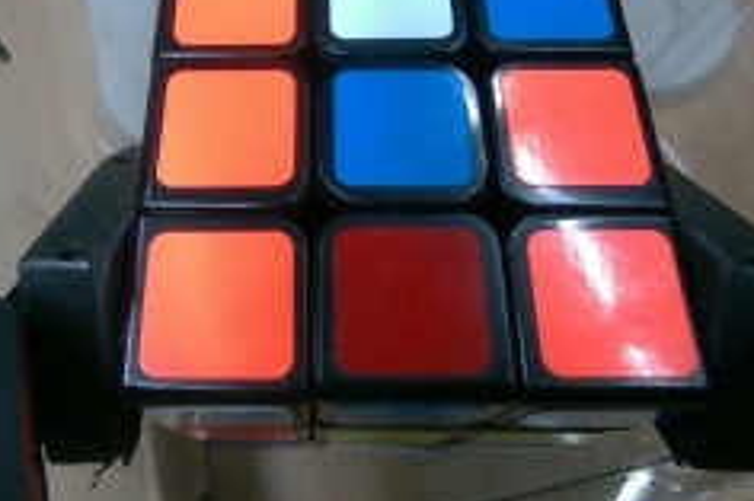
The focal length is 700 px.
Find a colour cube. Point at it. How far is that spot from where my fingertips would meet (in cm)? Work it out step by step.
Where the fingertips would meet: at (363, 199), depth ≈ 11.2 cm
Colour cube: at (410, 279), depth ≈ 7.1 cm
Forward = object depth − fingertip depth = 7.1 − 11.2 = -4.1 cm
Right of the fingertips ≈ 0.2 cm
Down from the fingertips ≈ 0.6 cm
Straight-line distance = √(forward² + right² + down²) = √((-4.1)² + 0.2² + 0.6²) = 4.1 cm
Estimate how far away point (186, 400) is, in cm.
6.8
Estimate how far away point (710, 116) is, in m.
0.259
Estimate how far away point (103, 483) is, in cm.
20.5
